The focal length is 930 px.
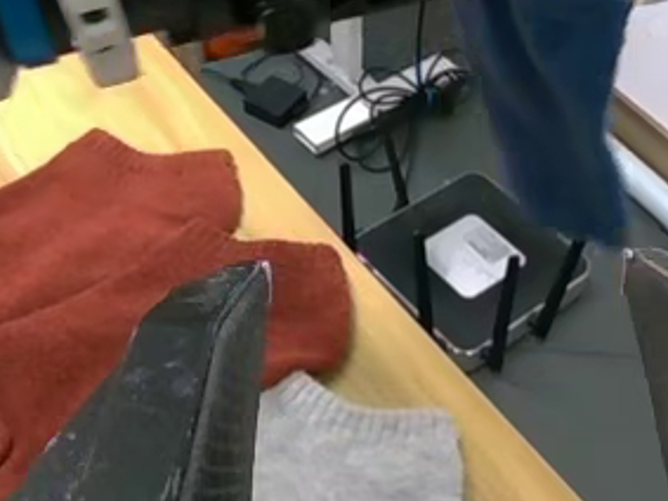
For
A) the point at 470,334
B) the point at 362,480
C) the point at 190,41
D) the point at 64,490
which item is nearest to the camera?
the point at 64,490

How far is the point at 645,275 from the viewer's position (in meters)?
0.099

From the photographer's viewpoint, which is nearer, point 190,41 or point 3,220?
point 190,41

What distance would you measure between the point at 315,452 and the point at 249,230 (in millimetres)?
113

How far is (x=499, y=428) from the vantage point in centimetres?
34.4

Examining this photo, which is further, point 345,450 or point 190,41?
point 345,450

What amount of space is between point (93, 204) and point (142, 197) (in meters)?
0.022

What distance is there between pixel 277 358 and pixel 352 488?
59 mm

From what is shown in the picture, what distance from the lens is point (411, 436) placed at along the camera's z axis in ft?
1.094

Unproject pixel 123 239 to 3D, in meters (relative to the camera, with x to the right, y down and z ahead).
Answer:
(-0.089, -0.005, 0.399)

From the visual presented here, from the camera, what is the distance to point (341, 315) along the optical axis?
370mm

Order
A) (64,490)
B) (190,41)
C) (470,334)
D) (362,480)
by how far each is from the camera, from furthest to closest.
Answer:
(470,334)
(362,480)
(190,41)
(64,490)

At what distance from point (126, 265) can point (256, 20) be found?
0.208 meters

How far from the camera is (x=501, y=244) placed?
1.165 metres

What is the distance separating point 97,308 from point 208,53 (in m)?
0.187

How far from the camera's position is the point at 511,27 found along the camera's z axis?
23.2cm

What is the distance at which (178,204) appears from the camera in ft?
1.351

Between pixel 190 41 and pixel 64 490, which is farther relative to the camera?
pixel 190 41

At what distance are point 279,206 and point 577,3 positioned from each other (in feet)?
0.712

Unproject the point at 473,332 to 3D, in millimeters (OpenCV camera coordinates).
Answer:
(166, 96, 1095)

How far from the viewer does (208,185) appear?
0.419 metres

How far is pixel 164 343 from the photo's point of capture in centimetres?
8.1

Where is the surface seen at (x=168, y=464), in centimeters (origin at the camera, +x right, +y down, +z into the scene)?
(-1.2, 1.5, 6.8)
